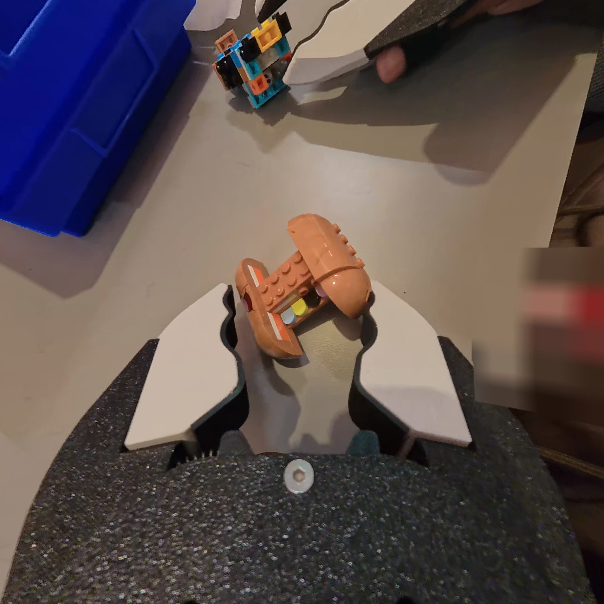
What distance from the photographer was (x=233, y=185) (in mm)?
180

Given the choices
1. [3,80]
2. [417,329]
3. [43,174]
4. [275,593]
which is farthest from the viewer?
[43,174]

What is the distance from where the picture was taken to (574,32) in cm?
15.9

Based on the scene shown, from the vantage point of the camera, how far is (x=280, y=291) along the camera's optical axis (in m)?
0.12

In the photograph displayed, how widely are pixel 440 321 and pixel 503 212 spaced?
7.2 cm

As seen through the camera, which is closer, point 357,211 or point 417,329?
point 417,329

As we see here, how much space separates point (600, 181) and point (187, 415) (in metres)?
0.26

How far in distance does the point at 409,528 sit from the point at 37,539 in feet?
0.21

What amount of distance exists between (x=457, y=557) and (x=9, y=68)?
230 mm

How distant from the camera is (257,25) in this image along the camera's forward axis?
0.21m

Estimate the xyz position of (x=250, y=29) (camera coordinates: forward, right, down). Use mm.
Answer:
(212, -42, -227)

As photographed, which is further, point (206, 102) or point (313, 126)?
point (206, 102)

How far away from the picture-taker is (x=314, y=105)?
0.18 meters

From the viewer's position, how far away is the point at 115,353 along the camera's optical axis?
0.17 metres

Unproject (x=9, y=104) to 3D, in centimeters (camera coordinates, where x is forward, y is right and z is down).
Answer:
(12.3, -14.1, -9.5)

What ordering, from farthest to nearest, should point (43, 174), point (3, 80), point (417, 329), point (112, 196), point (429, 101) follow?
point (112, 196), point (429, 101), point (43, 174), point (3, 80), point (417, 329)

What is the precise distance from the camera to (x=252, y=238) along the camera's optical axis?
16.8 cm

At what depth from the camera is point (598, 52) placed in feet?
0.50

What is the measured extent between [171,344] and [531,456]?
0.10 metres

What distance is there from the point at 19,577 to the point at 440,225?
0.19 m

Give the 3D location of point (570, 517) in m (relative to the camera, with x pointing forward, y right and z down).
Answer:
(0.120, 0.126, 0.101)

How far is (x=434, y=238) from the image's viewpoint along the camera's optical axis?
0.15 meters

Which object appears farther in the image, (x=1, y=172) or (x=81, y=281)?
(x=81, y=281)
